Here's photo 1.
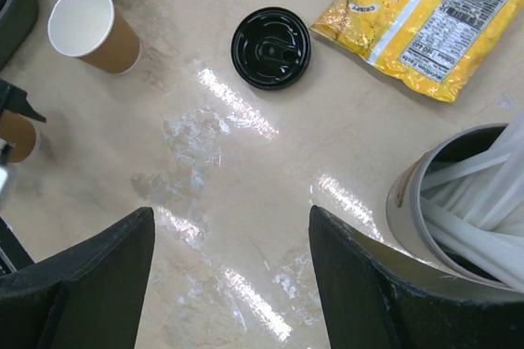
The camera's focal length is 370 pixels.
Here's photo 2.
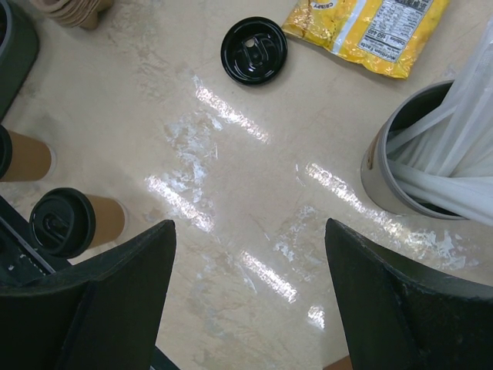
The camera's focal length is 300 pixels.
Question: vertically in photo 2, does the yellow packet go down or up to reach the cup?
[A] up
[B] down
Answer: [B]

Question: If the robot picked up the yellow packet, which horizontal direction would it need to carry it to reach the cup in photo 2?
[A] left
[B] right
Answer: [A]

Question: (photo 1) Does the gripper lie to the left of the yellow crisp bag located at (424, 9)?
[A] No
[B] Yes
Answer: [B]

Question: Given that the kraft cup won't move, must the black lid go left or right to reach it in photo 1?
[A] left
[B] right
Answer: [A]

